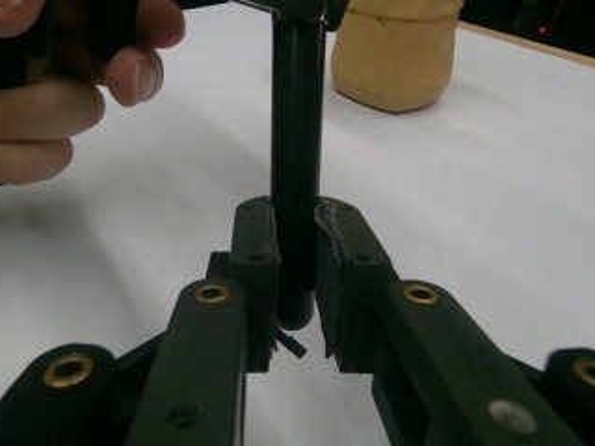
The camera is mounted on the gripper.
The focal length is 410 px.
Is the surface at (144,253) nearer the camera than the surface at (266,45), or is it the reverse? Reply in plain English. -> The surface at (144,253) is closest.
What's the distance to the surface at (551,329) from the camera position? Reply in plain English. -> The camera is 157 mm from the surface at (551,329).
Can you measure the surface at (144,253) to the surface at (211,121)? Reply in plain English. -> I'd say 121 mm.
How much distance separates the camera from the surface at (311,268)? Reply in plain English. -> Roughly 102 mm from the viewpoint.
